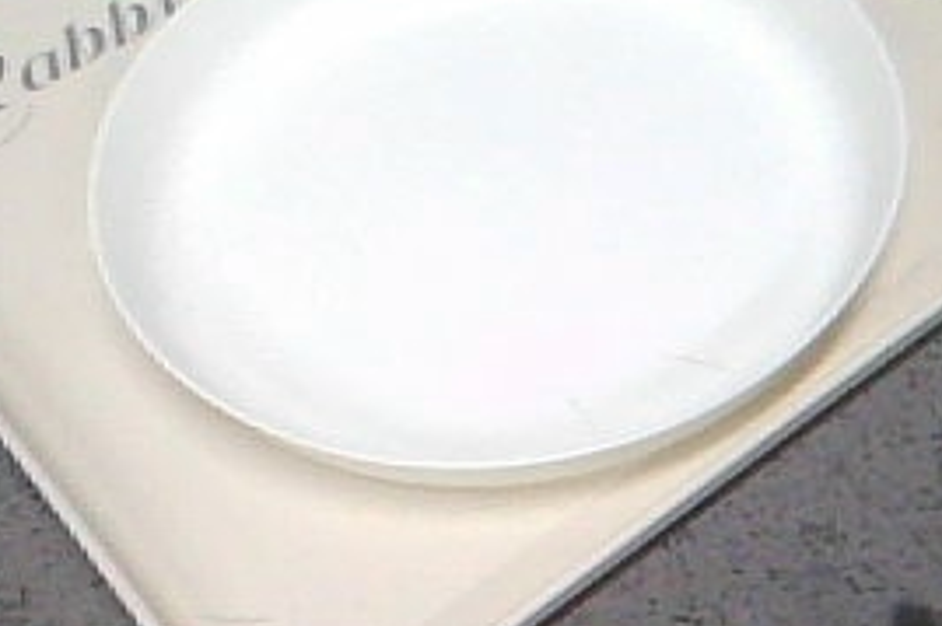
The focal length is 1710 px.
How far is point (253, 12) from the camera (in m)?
0.43
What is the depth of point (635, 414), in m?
0.35
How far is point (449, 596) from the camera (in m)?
0.34
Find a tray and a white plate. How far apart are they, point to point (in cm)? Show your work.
Tray: pixel (313, 592), depth ≈ 33.9 cm
White plate: pixel (502, 173), depth ≈ 40.0 cm
Gap across the image ≈ 9.7 cm
Depth gap = 40.0 - 33.9 = 6.1 cm
Total distance = sqrt(gap across the image^2 + depth gap^2) = sqrt(9.7^2 + 6.1^2) = 11.5 cm
